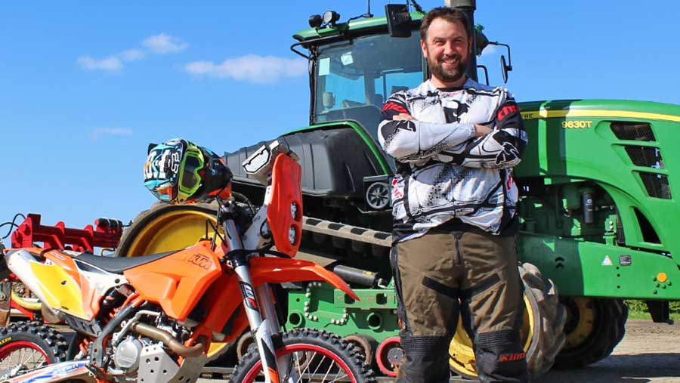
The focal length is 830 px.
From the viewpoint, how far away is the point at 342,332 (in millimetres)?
6047

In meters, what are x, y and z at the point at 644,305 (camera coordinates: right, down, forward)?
(4.66, 1.75, 12.74)

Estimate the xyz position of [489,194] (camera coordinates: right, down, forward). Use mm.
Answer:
(532, 11, 2947)

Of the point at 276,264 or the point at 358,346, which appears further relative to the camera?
the point at 358,346

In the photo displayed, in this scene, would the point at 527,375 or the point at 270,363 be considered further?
the point at 270,363

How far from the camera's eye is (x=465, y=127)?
2.93m

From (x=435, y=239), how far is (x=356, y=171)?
3.45m

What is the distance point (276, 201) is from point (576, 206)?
316 cm

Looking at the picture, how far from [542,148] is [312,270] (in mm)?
3063

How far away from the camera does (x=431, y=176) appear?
2982 mm

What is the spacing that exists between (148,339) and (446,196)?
1.83m

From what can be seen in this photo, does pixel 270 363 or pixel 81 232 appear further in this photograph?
pixel 81 232

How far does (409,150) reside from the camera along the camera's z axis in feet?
9.62

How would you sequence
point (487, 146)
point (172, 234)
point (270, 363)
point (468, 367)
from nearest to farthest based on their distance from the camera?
point (487, 146)
point (270, 363)
point (468, 367)
point (172, 234)

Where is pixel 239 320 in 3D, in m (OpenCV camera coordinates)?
(-0.49, 0.63, 4.05)

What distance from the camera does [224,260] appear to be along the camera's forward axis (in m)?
3.89

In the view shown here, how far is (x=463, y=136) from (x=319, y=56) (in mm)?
4404

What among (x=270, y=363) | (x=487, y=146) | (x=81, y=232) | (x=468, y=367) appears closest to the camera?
(x=487, y=146)

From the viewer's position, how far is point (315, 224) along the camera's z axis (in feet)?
20.1

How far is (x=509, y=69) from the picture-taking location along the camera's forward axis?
6922 millimetres

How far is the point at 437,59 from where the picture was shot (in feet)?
10.0

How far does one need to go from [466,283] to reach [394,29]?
10.2ft

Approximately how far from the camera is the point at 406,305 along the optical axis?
2.96 m
